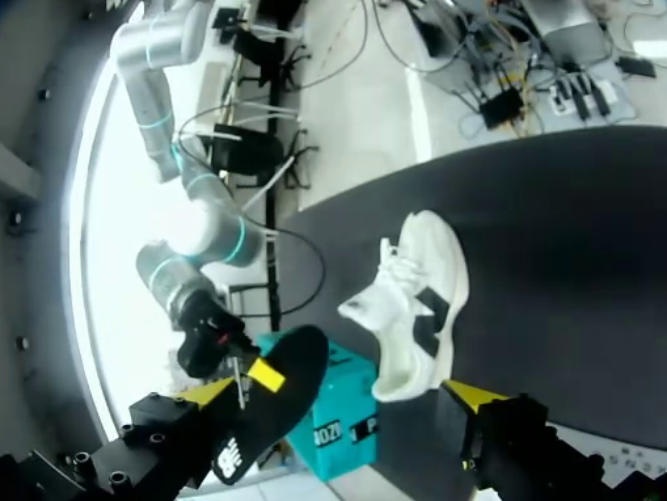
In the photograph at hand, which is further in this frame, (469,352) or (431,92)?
(431,92)

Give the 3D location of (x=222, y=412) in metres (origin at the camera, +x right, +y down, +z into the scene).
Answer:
(-0.047, 0.065, 0.093)

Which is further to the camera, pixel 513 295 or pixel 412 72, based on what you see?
pixel 412 72

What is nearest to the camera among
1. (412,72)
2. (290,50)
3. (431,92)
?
(431,92)

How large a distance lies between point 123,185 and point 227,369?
7.953 feet

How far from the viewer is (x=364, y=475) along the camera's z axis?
6.129 ft

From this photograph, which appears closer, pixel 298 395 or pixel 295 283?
pixel 298 395

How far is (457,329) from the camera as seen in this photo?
0.38 m

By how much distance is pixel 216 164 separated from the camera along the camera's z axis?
2.08 meters

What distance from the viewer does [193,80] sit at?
2.85m

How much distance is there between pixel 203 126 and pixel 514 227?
3596 millimetres

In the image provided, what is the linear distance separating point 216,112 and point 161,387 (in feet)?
11.48

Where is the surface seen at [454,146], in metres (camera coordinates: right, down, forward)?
(0.549, -0.497, 1.136)

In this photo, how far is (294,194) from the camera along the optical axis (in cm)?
289.8

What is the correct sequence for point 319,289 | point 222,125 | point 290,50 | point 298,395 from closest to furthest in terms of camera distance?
point 298,395
point 319,289
point 222,125
point 290,50

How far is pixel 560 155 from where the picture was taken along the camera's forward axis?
0.24 m

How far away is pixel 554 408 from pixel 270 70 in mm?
3618

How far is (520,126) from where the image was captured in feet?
2.58

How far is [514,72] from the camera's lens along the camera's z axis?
74.2 cm

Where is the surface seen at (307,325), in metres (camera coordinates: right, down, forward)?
(-0.033, 0.093, 0.332)

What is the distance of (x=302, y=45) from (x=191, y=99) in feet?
5.08

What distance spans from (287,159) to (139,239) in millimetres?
1880

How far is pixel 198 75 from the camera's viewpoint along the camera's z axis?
2883mm
